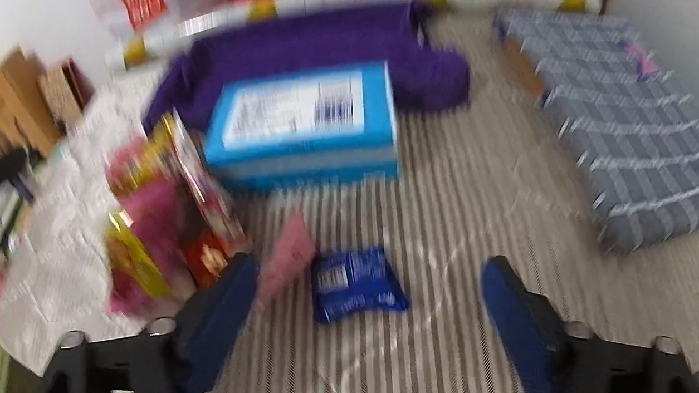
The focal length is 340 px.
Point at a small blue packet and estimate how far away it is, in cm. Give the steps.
Pixel: (351, 281)
Edges: (312, 290), (395, 277)
Apparent size = √((395 − 312)² + (290 − 277)²) = 84 px
Actual size ≈ 5.8 cm
Depth = focal length × actual size ÷ apparent size = 340 × 5.8 ÷ 84 = 23.5 cm
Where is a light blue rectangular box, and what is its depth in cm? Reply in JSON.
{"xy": [313, 126], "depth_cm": 26.1}
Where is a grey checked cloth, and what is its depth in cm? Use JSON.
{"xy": [657, 166], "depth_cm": 23.8}
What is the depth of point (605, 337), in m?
0.18
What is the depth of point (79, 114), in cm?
68.9
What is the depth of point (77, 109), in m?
0.68
